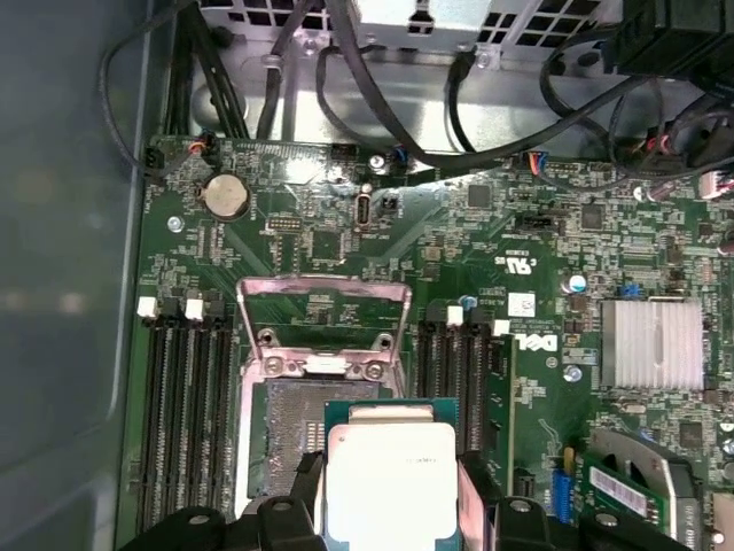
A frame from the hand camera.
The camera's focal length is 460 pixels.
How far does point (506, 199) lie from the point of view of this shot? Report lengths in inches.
9 inches
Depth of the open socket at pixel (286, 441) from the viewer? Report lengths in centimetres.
21 centimetres
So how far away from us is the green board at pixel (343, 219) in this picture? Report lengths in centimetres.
22 centimetres
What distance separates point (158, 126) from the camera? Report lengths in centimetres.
23 centimetres
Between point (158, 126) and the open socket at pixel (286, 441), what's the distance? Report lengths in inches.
7 inches
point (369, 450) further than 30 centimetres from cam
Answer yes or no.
no
